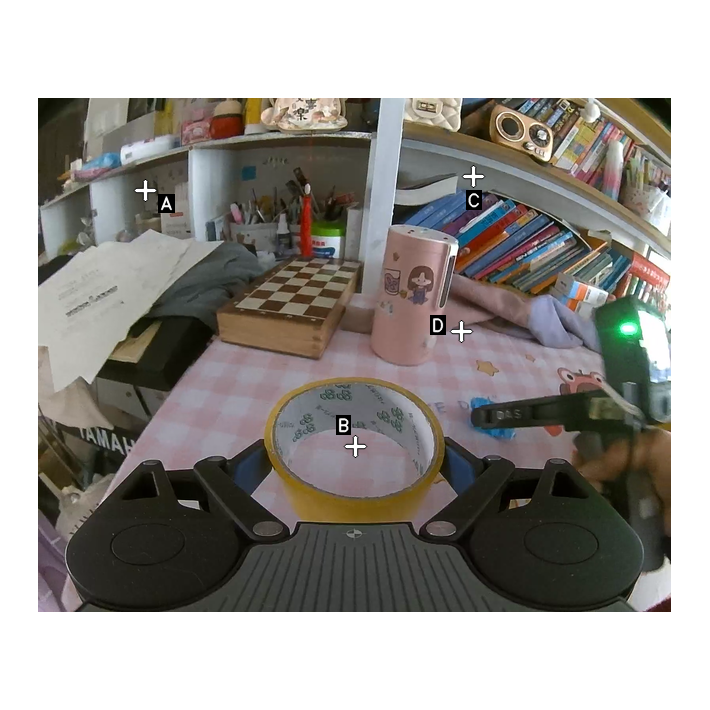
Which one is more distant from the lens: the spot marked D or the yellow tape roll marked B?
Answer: The spot marked D.
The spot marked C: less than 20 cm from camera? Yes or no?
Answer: No.
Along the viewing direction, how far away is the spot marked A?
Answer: 65.5 cm.
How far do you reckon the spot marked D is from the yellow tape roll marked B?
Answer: 29.7 cm.
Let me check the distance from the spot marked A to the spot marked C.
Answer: 100.8 cm.
